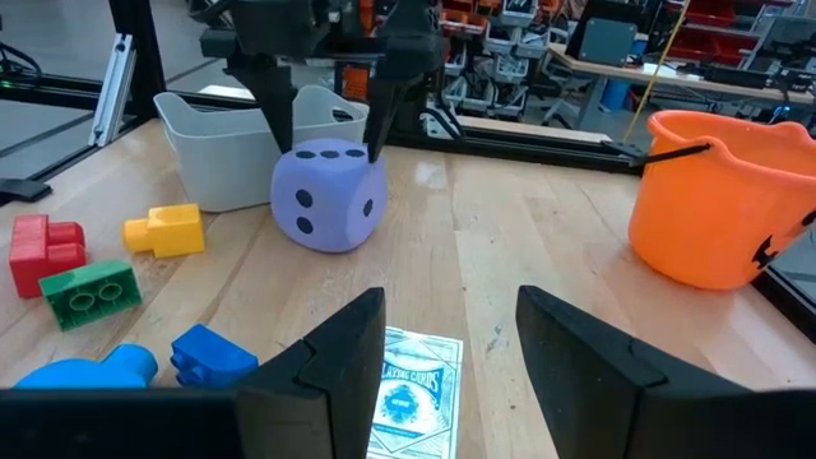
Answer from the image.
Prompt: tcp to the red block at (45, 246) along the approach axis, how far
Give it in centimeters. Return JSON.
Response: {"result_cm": 16.9}

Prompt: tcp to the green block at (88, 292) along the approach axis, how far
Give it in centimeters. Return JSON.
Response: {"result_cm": 14.1}

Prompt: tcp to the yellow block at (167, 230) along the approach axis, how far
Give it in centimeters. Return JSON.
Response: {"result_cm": 21.2}

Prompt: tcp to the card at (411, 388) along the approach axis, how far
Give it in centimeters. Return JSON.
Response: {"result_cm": 9.9}

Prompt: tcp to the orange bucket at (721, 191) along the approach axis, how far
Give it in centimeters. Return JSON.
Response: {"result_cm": 22.2}

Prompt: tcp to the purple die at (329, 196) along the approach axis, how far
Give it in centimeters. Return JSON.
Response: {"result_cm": 23.0}

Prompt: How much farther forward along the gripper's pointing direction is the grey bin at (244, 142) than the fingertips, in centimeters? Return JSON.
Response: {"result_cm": 28.0}

